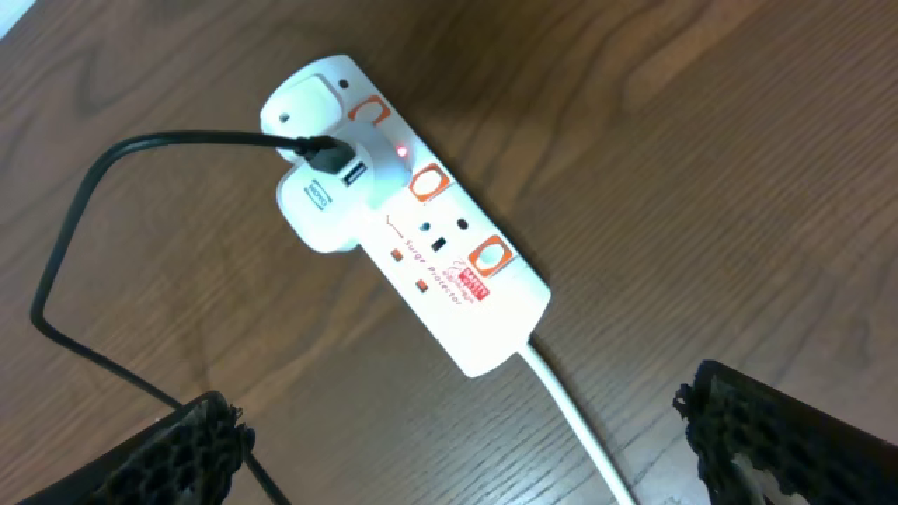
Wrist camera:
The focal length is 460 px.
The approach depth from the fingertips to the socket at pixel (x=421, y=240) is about 0.166 metres.
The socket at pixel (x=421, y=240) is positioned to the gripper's left.
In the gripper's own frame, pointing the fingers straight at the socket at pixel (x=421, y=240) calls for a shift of 0.014 metres to the left and 0.031 metres down.
